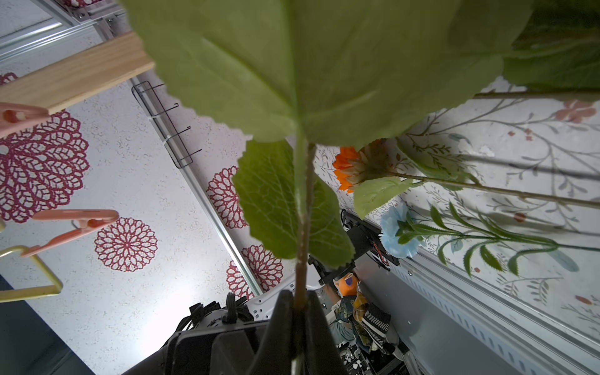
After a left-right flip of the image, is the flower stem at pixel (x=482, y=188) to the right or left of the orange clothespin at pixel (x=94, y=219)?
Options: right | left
left
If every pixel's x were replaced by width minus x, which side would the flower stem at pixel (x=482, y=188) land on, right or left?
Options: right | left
left
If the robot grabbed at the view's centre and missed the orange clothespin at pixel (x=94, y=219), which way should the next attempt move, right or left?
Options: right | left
left
